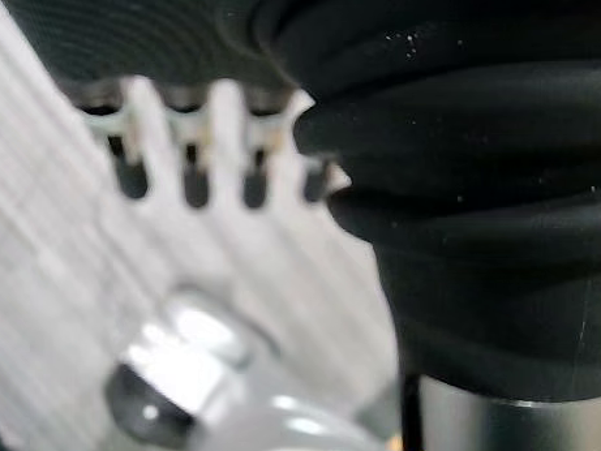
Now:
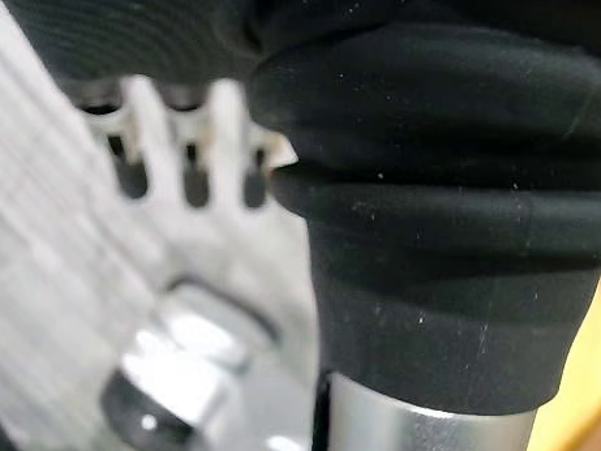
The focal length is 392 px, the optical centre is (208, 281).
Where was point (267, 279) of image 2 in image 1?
[266, 294]
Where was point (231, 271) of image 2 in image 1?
[230, 285]
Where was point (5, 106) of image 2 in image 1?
[23, 121]
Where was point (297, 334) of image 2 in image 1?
[294, 350]
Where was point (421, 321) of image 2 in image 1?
on the gripper
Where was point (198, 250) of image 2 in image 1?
[199, 264]
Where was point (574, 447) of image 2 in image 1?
out of view
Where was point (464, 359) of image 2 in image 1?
on the gripper
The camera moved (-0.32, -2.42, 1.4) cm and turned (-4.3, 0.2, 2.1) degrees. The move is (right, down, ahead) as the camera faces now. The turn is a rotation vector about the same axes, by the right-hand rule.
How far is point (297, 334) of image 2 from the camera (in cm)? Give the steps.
Match in image 1: (294, 350)
Lens distortion: small
Corrected for the turn = (294, 350) rotated by (4.3, -0.2, -2.1) degrees = (294, 317)
Disparity in y = 317 - 334 = -17 px
Pixels from centre = 317 - 281 = 36 px
Depth = (focal length * move down - pixels from centre * move ahead) / disparity = (392 * (-2.42) - 36 * 1.4) / (-17) = (-948.64 - 50.4) / (-17) = -999.04 / (-17) = 58.8 cm
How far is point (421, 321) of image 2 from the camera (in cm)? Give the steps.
Match in image 1: it moves with the camera, so can't triangulate
Depth: about 7.1 cm
